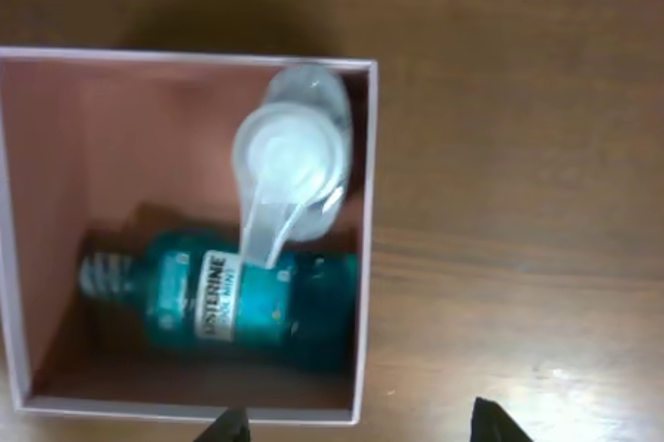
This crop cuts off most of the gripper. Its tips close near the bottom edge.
remaining fingertip advance to the teal bottle - 19.6cm.
the teal bottle side relative to gripper (left/right) - Left.
